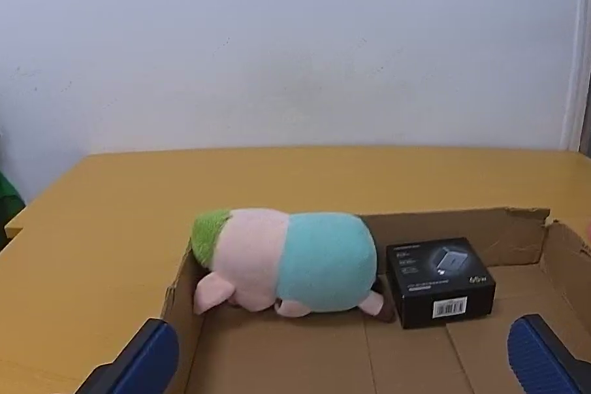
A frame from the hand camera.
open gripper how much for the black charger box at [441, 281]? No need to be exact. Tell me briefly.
11 cm or so.
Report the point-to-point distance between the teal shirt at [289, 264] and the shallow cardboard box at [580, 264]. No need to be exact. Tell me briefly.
33 cm or so.
